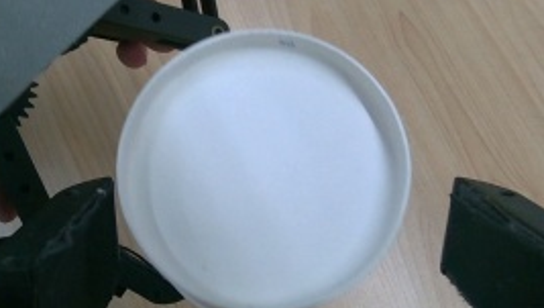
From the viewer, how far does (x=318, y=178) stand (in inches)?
3.50

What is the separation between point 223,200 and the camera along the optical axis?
0.280ft

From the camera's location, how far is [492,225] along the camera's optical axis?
84 millimetres

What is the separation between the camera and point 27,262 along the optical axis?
60mm

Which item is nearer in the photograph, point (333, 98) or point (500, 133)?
point (333, 98)

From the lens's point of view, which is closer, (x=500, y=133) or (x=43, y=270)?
(x=43, y=270)

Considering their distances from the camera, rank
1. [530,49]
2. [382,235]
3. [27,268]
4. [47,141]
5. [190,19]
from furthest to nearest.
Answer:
[530,49] > [47,141] > [190,19] > [382,235] > [27,268]

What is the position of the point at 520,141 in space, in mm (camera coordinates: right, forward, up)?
(152, 282, 7)

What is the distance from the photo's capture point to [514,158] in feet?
0.918

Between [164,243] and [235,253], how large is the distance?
0.014 meters

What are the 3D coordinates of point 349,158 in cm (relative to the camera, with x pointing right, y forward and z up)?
(1.5, 9.1, -0.1)

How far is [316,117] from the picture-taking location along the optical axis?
9.3 cm

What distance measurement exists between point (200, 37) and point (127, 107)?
0.140 meters

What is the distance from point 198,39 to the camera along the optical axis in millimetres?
153

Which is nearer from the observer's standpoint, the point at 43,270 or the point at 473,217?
the point at 43,270

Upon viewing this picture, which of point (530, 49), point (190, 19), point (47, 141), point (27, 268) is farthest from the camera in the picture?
point (530, 49)

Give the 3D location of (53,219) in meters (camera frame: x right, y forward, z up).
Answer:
(-0.038, 0.074, -0.011)

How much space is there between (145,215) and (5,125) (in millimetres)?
71

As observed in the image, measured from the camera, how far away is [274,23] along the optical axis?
0.297 meters

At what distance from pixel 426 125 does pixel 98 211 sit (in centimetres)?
24.0

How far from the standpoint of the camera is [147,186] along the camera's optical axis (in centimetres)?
8.5

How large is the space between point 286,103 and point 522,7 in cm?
28.3

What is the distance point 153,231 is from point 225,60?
3.8 centimetres
